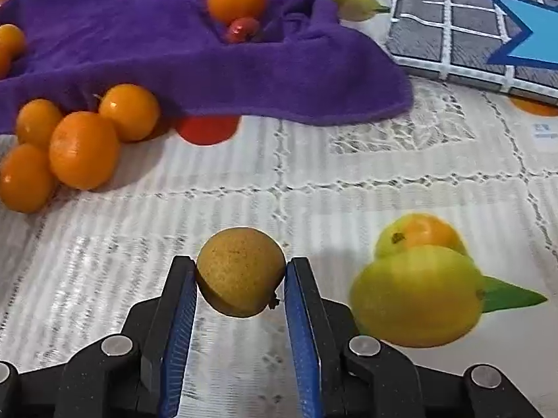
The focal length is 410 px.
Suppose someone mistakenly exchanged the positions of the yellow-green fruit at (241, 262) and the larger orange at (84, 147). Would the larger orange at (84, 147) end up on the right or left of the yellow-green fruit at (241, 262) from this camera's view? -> Right.
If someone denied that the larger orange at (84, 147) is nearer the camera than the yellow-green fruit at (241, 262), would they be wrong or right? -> Right.
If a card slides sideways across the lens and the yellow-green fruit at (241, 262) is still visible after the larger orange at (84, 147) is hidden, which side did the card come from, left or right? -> Left.
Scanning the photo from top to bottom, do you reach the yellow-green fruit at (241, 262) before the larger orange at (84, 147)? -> No.
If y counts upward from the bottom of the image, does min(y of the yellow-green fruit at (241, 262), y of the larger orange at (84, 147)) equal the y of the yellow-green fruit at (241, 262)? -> Yes.
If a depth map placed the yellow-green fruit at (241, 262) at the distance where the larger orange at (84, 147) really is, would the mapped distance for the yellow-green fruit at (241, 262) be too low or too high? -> Too high.
